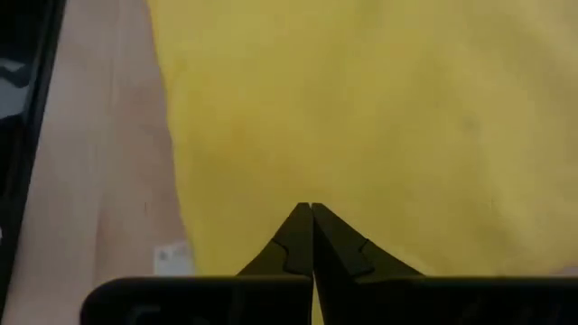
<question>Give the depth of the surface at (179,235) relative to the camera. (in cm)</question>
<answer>14.2 cm</answer>
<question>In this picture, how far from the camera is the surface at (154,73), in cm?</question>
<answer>18.3 cm</answer>
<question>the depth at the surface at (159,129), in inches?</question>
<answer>6.6 in</answer>
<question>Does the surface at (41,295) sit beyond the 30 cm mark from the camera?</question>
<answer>No</answer>
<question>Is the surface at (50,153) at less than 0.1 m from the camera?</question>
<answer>No</answer>
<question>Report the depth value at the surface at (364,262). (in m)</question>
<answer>0.064 m</answer>
